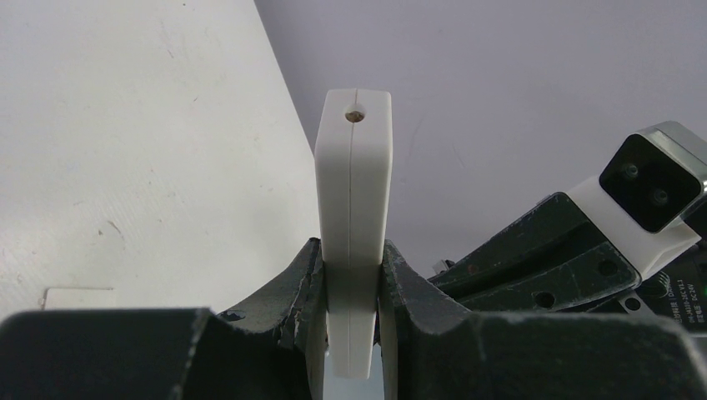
Measured from the camera, the farther of the spot at [85, 135] and the spot at [506, 22] is the spot at [506, 22].
The estimated depth of the table at [126, 125] from the camera is 0.420 m.
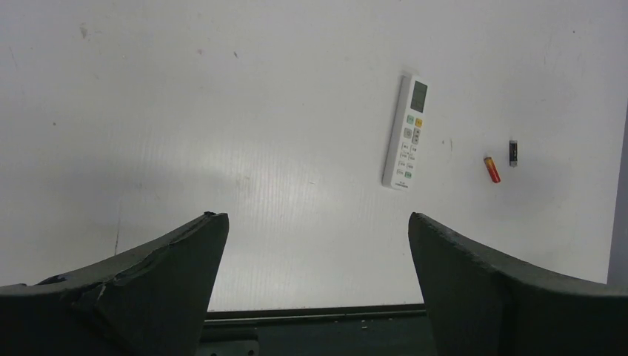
Measured from the camera, the farther of the spot at [320, 339] and the dark grey battery at [512, 153] is the dark grey battery at [512, 153].
The estimated depth of the red-orange battery at [491, 169] from the camera is 0.488 m.
